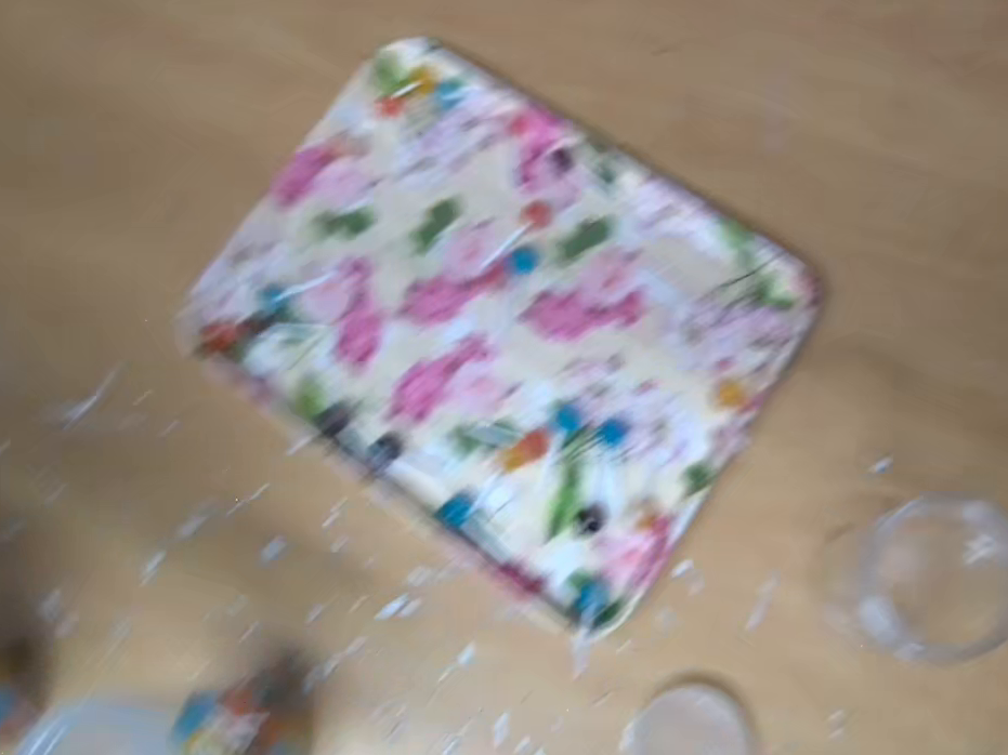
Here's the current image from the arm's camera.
How wide is the flowered tray near <476, 301>, so I know how far to open the claw? No need to be exact. Something like 0.22 metres.
What's the overall length of the flowered tray near <476, 301>? No need to be exact. It's about 0.30 metres long.
Distance of the flowered tray near <476, 301> from the lens? No need to be exact. 0.40 metres, roughly.
